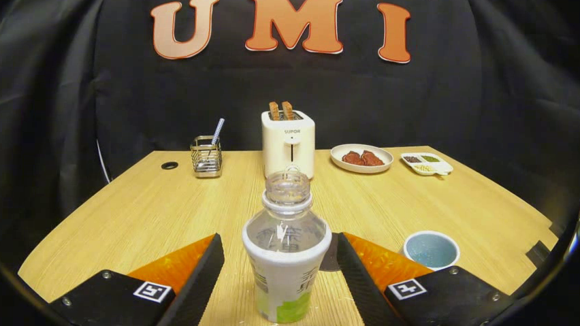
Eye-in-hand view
| sensor-to-wooden table at (158, 212) distance | 14.6 inches |
| the small black disc at (169, 165) depth (from camera) | 22.2 inches |
| the small divided dish at (426, 163) camera distance | 23.5 inches |
| deeper object, the light blue cup at (431, 249) vs the point at (154, 201) | the point at (154, 201) |
| the point at (261, 263) distance from viewpoint | 4.8 inches |
| distance from the white toaster at (288, 143) to the wooden table at (158, 212) | 12.1 inches |
| the point at (286, 99) depth estimate | 28.5 inches |
| 3D distance between the light blue cup at (431, 249) and the small black disc at (169, 165) | 24.7 inches |
